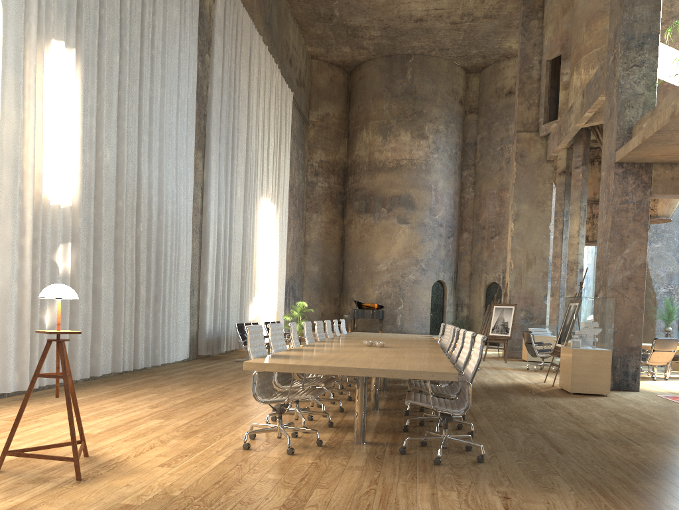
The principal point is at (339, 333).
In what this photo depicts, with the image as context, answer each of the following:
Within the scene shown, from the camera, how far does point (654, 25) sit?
968 cm

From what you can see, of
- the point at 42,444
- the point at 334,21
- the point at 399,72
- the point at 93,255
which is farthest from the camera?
the point at 399,72

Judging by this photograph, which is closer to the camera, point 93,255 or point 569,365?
point 93,255

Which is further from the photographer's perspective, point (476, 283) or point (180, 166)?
point (476, 283)

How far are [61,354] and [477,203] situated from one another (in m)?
22.9

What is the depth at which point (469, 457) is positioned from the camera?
4.83m

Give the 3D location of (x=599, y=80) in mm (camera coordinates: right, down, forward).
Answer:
(5279, -5143, 11821)

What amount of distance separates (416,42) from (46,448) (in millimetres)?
22318

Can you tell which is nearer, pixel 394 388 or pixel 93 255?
pixel 93 255

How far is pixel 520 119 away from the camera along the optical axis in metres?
16.8

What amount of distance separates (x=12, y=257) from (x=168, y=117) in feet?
16.4

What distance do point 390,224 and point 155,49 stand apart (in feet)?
48.4

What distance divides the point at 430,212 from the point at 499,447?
19547mm

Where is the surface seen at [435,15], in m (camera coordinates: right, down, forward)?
(3.36, -11.05, 20.27)

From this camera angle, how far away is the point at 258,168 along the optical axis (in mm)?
16435

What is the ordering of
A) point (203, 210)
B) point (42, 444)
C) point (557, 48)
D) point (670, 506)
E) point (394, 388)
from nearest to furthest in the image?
point (670, 506)
point (42, 444)
point (394, 388)
point (203, 210)
point (557, 48)

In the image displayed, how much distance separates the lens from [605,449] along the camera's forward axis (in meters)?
5.35

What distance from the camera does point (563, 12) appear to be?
15.8m

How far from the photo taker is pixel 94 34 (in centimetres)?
810

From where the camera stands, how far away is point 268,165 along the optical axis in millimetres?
17428

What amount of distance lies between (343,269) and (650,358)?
15.5 metres

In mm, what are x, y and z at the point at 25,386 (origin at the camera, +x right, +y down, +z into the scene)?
(-3744, 622, 6949)

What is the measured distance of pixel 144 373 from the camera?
983 centimetres
